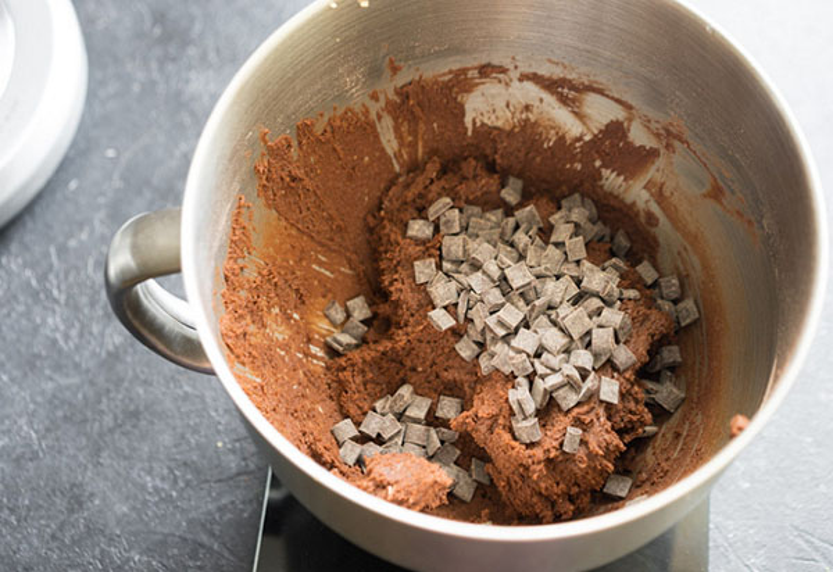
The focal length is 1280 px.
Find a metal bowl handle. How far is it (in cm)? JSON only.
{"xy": [146, 295], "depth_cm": 46.0}
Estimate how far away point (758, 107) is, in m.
0.456
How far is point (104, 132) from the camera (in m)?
0.653
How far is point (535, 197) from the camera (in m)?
0.549
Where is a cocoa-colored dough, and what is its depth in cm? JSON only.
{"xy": [400, 346], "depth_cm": 51.2}
